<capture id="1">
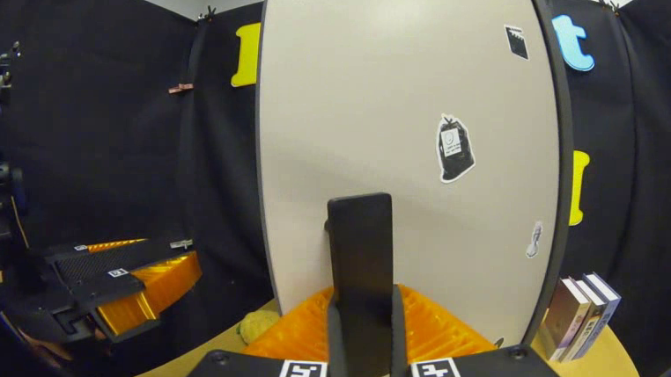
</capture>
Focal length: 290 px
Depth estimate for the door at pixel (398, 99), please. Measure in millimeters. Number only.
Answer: 151
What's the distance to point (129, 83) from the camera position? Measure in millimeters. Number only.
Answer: 793
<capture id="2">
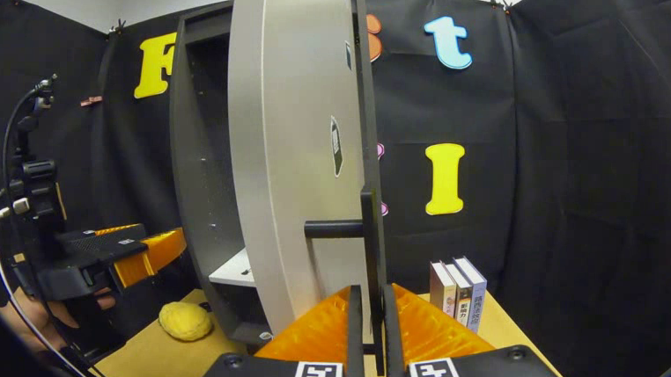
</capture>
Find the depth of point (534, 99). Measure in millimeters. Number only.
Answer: 760
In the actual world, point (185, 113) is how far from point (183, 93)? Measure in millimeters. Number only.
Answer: 41
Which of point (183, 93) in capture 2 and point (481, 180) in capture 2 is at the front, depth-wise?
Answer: point (183, 93) in capture 2
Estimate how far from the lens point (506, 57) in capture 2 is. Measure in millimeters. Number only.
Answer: 836
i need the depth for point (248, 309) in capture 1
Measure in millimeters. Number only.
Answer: 1011
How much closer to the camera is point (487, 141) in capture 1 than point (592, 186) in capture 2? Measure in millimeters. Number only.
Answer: 348
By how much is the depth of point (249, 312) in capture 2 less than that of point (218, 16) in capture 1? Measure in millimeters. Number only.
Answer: 249
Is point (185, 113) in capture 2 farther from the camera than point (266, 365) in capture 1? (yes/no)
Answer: Yes.
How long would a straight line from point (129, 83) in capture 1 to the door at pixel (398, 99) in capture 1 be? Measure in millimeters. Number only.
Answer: 1114
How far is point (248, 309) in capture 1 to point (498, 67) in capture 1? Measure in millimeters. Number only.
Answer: 1173
